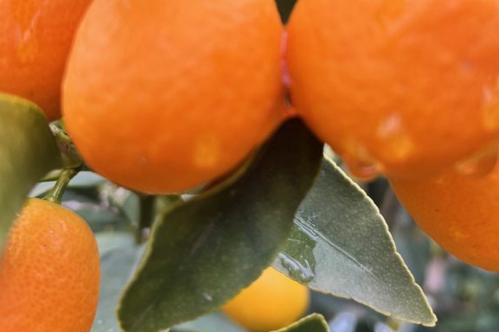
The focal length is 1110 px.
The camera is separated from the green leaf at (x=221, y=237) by 17 cm.
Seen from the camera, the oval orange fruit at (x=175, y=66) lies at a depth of 14 cm.
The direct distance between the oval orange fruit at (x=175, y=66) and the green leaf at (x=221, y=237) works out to 4 cm.
